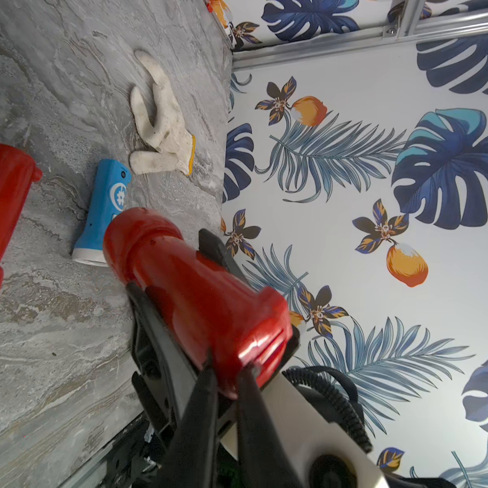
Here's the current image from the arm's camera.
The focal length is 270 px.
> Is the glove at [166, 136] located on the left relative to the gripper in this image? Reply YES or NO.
YES
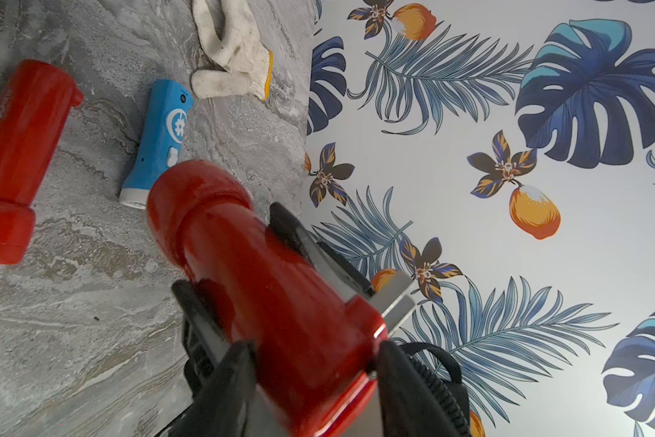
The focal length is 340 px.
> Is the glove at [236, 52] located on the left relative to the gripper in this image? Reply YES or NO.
YES
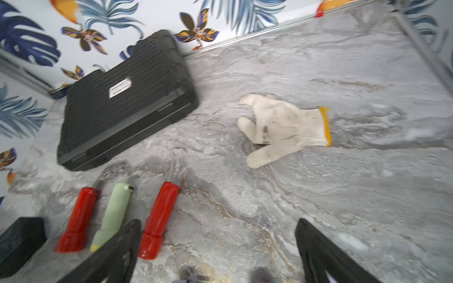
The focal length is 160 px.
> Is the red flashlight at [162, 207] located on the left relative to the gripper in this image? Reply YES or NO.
YES
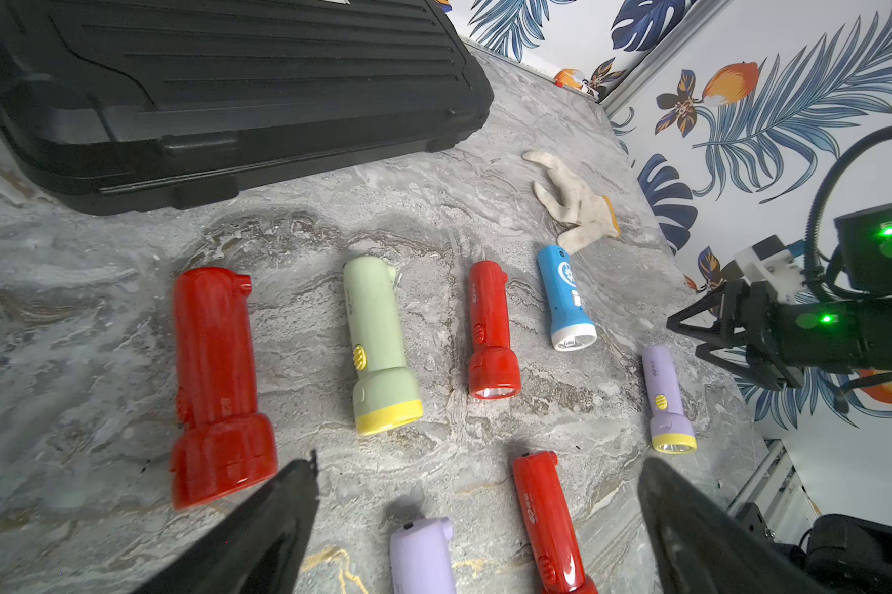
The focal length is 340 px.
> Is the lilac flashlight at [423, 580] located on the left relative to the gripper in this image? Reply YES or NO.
YES
